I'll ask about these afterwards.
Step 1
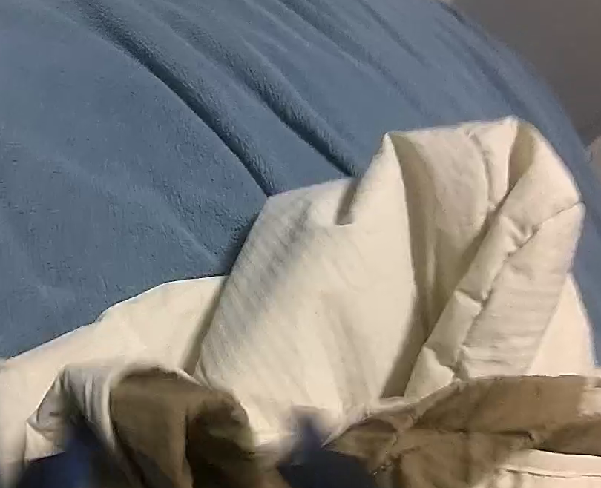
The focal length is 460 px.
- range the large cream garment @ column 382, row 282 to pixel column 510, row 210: 3.1 inches
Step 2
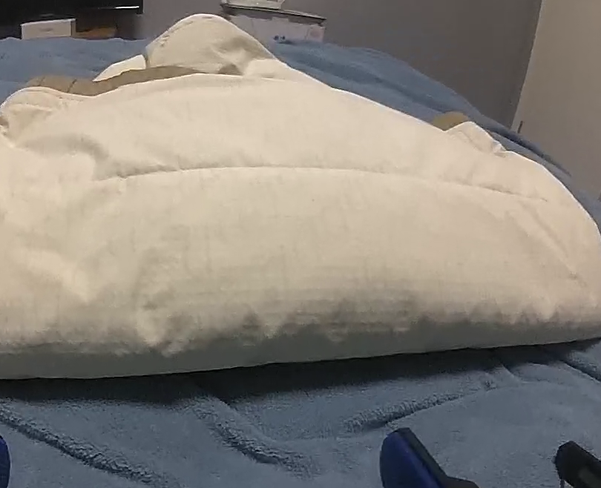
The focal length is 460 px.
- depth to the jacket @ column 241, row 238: 7.9 inches
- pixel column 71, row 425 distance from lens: 6.4 inches
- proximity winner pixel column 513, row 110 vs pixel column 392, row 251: pixel column 392, row 251
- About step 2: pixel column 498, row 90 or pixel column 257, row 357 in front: pixel column 257, row 357
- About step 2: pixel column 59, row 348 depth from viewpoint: 6.4 inches
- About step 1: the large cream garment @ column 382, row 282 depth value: 7.7 inches
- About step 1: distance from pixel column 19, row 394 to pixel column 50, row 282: 2.2 inches
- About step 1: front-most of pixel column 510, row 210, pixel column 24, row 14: pixel column 510, row 210
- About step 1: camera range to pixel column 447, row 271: 8.2 inches
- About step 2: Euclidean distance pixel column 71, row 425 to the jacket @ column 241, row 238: 4.4 inches
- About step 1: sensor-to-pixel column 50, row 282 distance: 6.7 inches
